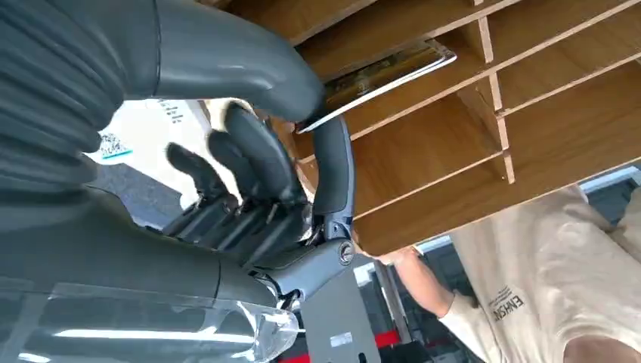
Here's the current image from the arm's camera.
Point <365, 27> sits 152 mm from the camera.
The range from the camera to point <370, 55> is 141 mm.
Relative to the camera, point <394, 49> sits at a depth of 140 mm.
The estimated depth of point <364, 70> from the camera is 141 mm.
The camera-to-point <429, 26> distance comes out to 137 mm.
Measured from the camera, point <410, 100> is 153 mm away.
